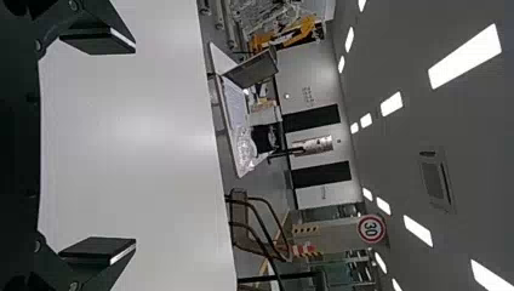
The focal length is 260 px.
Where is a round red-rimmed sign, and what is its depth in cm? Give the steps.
Position in the image: (370, 227)
Edges: (371, 215), (371, 243)
Apparent span = 243 − 215 = 28 px
Physical span ≈ 47.9 cm
Distance = focal length × physical span ÷ apparent span = 260 × 47.9 ÷ 28 = 444.8 cm
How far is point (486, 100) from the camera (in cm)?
245.8
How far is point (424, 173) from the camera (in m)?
4.076
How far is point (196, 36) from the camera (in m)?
0.637
